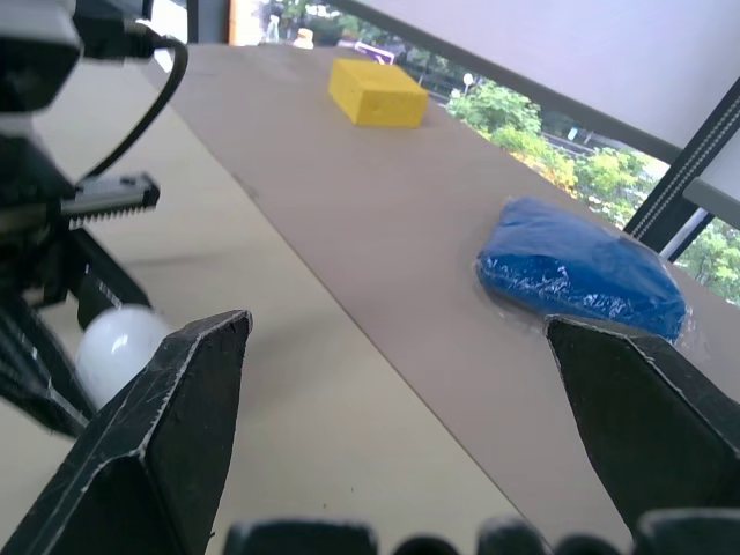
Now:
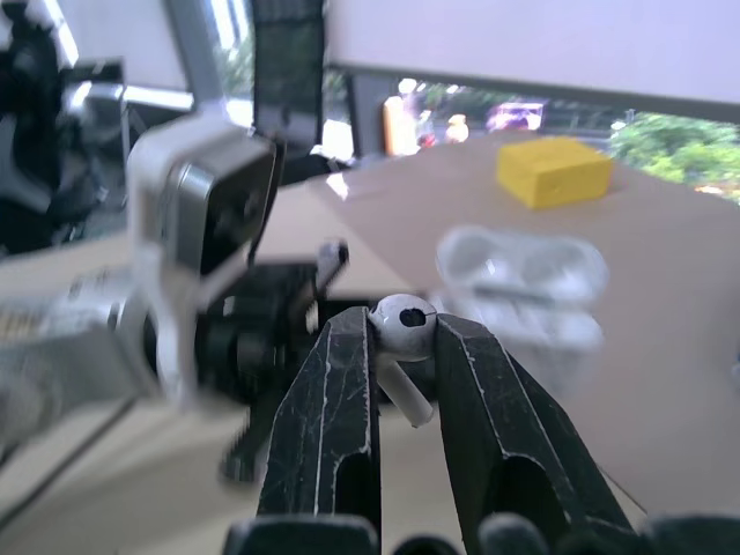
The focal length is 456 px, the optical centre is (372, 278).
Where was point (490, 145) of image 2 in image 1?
[328, 57]
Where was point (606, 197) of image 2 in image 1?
[420, 130]
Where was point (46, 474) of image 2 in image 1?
out of view
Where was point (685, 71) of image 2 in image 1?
[506, 42]
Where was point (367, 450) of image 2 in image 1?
on the gripper
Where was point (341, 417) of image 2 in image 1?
on the gripper
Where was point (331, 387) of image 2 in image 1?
on the gripper
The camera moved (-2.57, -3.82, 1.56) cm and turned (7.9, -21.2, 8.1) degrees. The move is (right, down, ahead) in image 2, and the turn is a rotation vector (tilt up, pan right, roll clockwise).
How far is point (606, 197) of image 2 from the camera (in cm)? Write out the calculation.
Same point in image 1: (420, 130)
Lens distortion: small
With the camera's turn undone = (420, 130) rotated by (-7.9, 21.2, -8.1) degrees = (581, 168)
Shift in y = 168 − 197 = -29 px
Pixels from centre = 168 − 278 = -110 px
Depth = (focal length × move down − pixels from centre × move ahead) ÷ shift = (456 × (-3.82) − (-110) × 1.56) ÷ (-29) = (-1741.92 − (-171.6)) ÷ (-29) = -1570.32 ÷ (-29) = 54.1 cm
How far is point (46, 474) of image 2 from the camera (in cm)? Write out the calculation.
Same point in image 1: out of view, so can't triangulate
Estimated depth ≈ 29.1 cm
